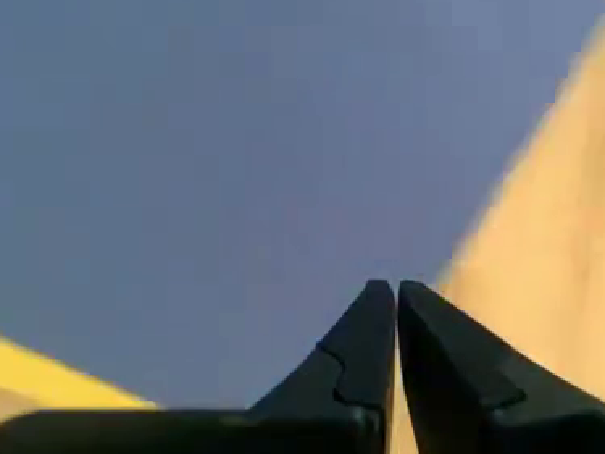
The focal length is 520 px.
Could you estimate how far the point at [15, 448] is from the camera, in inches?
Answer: It's roughly 1.4 inches from the lens.
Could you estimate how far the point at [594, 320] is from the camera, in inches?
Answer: It's roughly 9.6 inches from the lens.
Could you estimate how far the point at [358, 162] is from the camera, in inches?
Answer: It's roughly 7.7 inches from the lens.
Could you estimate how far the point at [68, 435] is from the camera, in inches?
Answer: It's roughly 1.4 inches from the lens.
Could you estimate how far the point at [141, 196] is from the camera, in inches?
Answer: It's roughly 6.9 inches from the lens.
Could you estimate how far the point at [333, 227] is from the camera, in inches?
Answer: It's roughly 7.8 inches from the lens.
